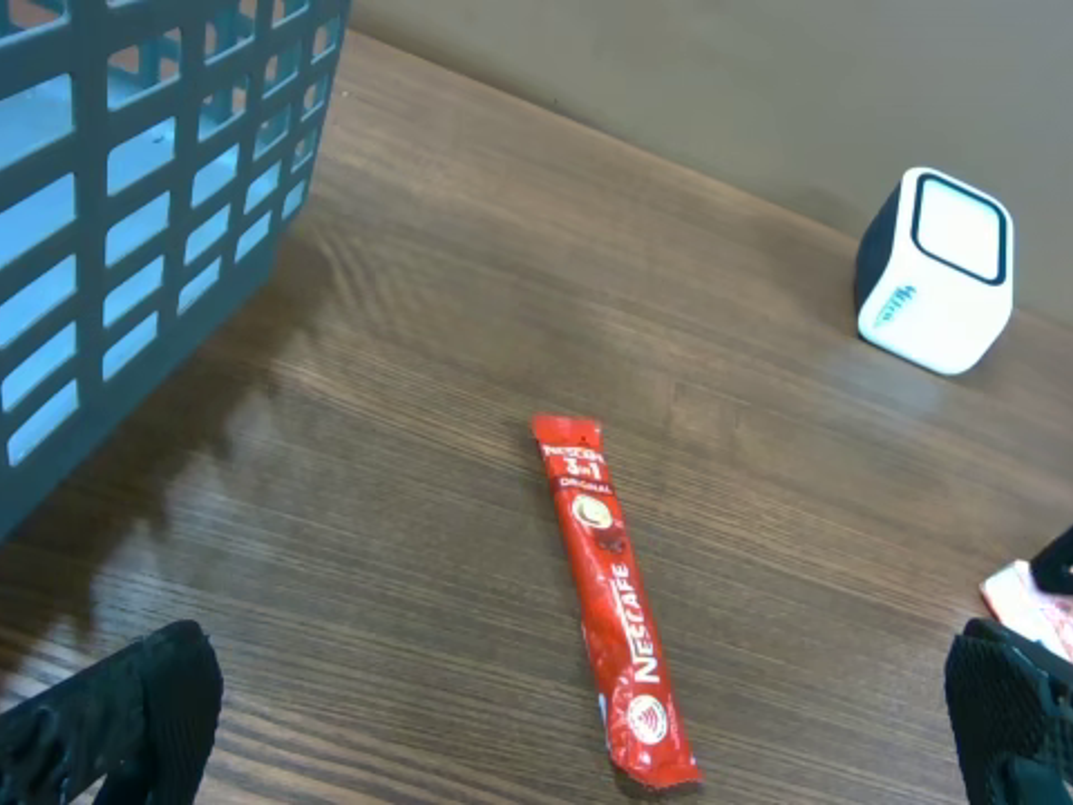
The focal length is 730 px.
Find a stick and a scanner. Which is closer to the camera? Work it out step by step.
Stick: at (611, 591), depth: about 26.7 cm
Scanner: at (937, 269), depth: about 46.8 cm
Depths: 26.7 < 46.8
Closer to the camera: stick
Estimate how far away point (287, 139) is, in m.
0.27
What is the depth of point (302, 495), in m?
0.27
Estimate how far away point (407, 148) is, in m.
0.47
